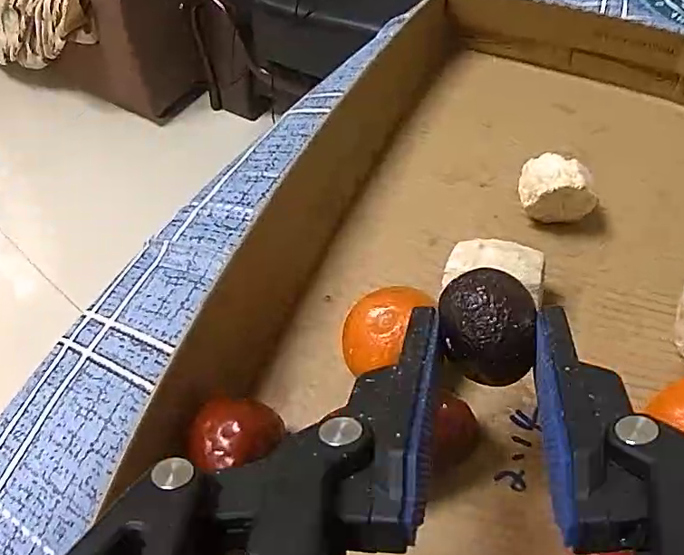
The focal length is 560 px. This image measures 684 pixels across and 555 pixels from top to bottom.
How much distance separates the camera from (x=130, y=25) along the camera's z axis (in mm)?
1251

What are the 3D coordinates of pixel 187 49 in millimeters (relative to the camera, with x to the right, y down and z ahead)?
(-458, -603, 1428)

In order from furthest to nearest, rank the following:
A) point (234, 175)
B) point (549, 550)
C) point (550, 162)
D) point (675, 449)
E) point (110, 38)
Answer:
point (110, 38) > point (234, 175) > point (550, 162) > point (549, 550) > point (675, 449)

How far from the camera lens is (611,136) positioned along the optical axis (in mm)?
225

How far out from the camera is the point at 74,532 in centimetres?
15.3

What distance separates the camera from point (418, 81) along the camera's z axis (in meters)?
0.251

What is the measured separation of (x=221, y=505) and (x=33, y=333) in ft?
4.427

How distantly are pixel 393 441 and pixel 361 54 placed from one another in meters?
0.259

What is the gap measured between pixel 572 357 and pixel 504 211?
0.399 feet

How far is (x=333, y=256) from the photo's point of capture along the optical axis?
207 millimetres

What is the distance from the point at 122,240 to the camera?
1318 mm

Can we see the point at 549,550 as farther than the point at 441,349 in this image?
Yes

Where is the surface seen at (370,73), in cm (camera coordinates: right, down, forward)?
(1.0, -8.2, 21.5)

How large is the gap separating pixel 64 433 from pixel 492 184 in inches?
7.54

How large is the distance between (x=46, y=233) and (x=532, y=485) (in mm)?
1521

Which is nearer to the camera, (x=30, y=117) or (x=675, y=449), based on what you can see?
(x=675, y=449)

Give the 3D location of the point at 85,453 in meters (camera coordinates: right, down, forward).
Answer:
(-0.090, 0.062, 0.170)

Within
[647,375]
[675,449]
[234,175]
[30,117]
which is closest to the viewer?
[675,449]

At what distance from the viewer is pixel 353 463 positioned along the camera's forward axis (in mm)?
82

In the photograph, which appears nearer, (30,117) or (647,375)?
(647,375)

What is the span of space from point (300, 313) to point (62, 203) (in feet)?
4.868

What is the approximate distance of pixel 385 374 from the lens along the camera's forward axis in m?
0.103

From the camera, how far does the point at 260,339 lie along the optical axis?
183 mm
